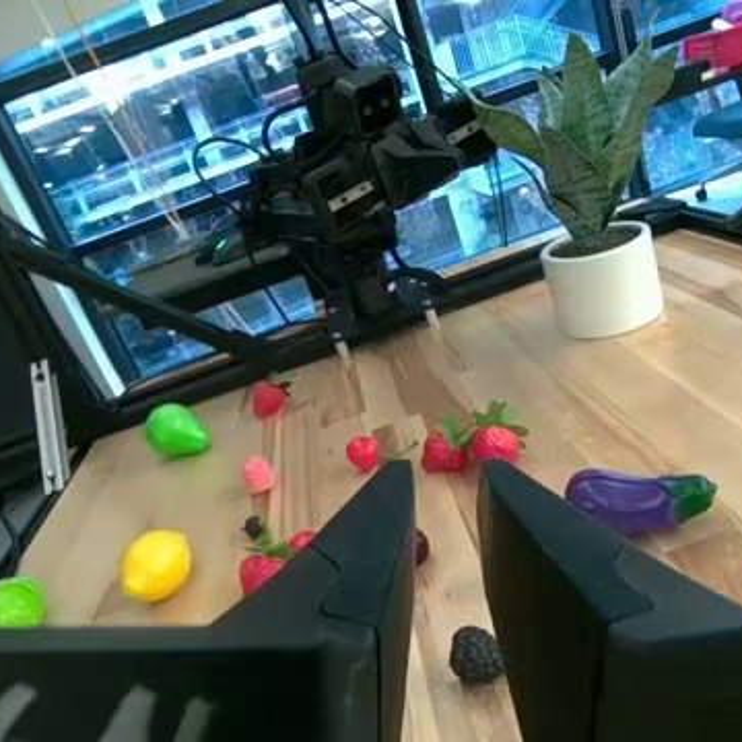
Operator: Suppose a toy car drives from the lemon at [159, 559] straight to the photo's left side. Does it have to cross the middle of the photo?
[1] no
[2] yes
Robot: 1
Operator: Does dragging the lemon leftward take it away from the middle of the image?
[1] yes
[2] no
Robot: 1
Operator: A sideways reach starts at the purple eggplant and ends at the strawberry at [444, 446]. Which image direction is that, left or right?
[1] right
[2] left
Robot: 2
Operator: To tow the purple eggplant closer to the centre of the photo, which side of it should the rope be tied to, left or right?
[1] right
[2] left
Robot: 2
